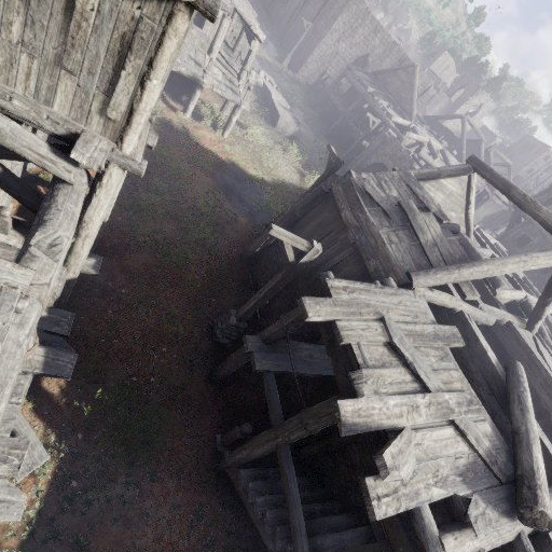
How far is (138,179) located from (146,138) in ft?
23.5

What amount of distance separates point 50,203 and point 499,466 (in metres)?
8.59

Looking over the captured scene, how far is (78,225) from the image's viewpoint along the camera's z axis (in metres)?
6.90

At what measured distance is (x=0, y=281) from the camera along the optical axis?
4034mm

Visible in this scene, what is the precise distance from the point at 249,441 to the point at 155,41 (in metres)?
7.96

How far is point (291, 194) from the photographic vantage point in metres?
20.6

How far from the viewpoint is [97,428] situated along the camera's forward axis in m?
7.80

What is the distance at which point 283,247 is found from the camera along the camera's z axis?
1284 centimetres

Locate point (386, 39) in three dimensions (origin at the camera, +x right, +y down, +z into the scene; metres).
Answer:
(12.05, -25.84, 36.60)

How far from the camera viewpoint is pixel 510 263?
8.95 meters

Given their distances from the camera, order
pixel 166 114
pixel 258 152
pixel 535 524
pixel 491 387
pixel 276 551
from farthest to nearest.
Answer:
pixel 258 152 > pixel 166 114 > pixel 491 387 > pixel 276 551 > pixel 535 524

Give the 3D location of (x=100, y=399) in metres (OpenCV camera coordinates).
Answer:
(-3.95, 2.77, 7.92)

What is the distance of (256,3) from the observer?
46221 mm

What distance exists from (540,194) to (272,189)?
849 inches

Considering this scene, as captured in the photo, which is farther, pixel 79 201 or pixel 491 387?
pixel 491 387

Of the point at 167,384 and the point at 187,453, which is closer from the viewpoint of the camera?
the point at 187,453

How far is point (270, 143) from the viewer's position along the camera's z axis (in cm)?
2228

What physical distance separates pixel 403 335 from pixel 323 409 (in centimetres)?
215

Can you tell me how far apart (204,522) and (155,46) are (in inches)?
370

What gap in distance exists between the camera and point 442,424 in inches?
239

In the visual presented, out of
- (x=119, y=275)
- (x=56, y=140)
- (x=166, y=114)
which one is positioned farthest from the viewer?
(x=166, y=114)

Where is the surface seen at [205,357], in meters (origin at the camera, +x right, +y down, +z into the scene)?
(-2.12, 2.43, 10.50)
